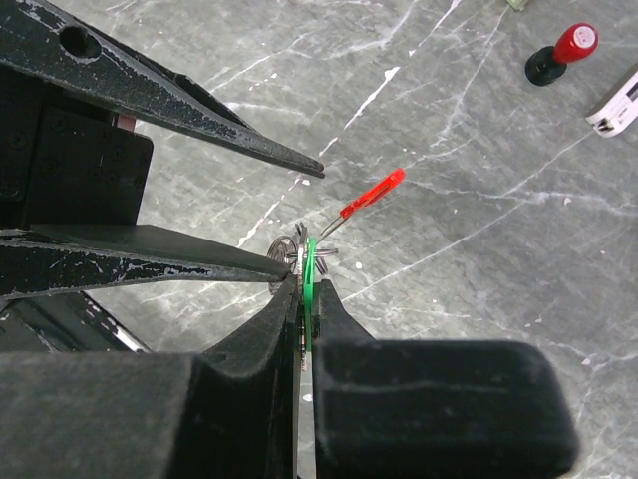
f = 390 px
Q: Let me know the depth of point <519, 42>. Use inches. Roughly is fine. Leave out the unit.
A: 19
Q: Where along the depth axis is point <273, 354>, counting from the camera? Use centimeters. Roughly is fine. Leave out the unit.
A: 8
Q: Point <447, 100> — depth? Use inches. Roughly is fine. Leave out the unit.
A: 18
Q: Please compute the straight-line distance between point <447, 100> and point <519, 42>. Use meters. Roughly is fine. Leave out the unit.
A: 0.12
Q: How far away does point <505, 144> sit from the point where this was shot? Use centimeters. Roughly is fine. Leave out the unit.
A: 47
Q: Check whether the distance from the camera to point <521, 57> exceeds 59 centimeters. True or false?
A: false
